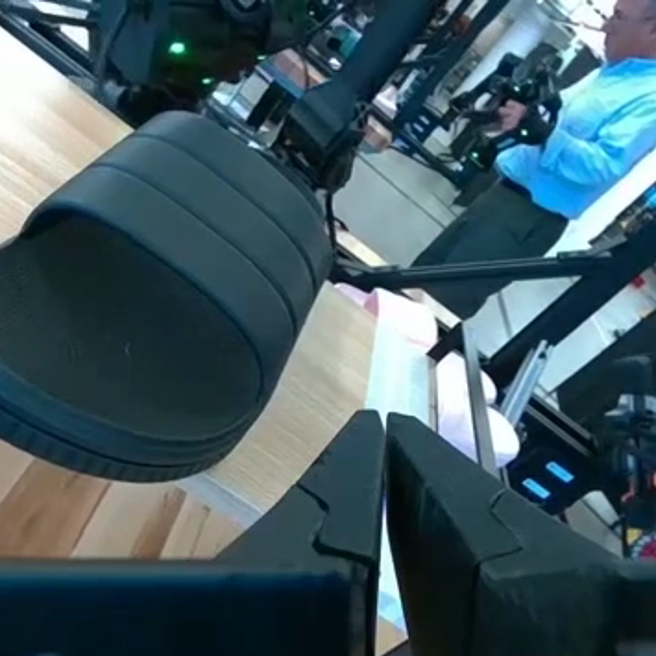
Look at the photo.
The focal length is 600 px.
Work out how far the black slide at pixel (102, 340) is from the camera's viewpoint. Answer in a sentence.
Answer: The distance from the camera to the black slide at pixel (102, 340) is 6.8 in.
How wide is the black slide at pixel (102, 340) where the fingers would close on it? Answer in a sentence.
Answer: To grasp the black slide at pixel (102, 340), the gripper must open about 3.5 in.
